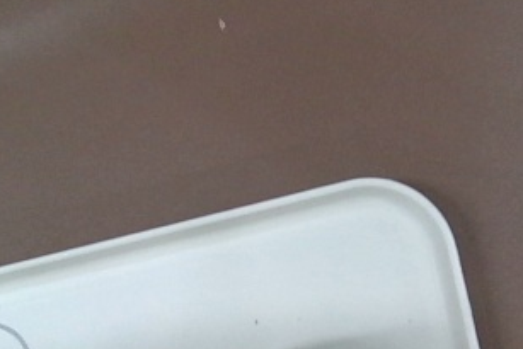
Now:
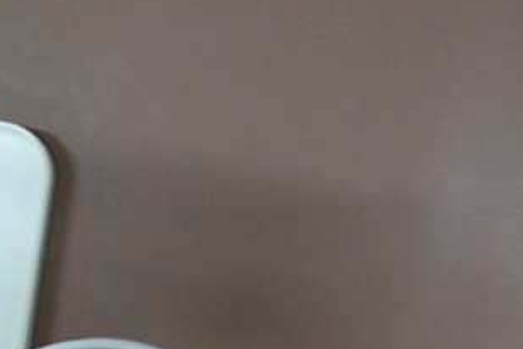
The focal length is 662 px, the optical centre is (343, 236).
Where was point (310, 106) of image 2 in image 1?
out of view
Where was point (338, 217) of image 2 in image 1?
out of view
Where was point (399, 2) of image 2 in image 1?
out of view
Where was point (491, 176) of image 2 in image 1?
out of view
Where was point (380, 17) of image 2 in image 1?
out of view
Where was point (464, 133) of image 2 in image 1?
out of view
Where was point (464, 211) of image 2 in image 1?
out of view
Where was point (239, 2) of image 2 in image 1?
out of view
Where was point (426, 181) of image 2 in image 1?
out of view
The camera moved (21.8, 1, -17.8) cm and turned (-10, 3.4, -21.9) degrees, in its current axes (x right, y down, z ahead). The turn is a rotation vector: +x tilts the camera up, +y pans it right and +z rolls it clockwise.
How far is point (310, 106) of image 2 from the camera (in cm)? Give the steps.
In image 1: out of view, so can't triangulate
Depth by eye: about 41.1 cm
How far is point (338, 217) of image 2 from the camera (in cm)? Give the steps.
In image 1: out of view, so can't triangulate
Depth by eye: about 41.1 cm
